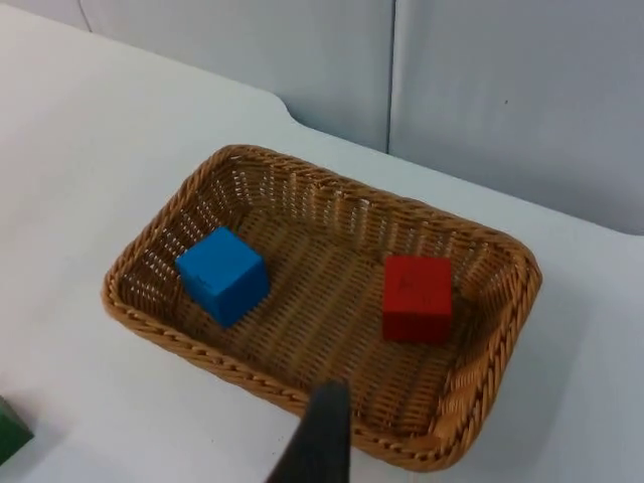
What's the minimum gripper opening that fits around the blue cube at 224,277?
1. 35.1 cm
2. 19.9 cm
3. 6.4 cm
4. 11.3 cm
3
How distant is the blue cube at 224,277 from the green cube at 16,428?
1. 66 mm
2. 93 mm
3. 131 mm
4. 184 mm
4
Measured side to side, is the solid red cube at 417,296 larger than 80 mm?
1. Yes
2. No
2
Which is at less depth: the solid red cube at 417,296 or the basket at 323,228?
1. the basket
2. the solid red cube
2
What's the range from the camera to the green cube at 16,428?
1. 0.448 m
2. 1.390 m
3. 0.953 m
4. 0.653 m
1
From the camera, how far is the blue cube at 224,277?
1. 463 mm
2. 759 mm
1
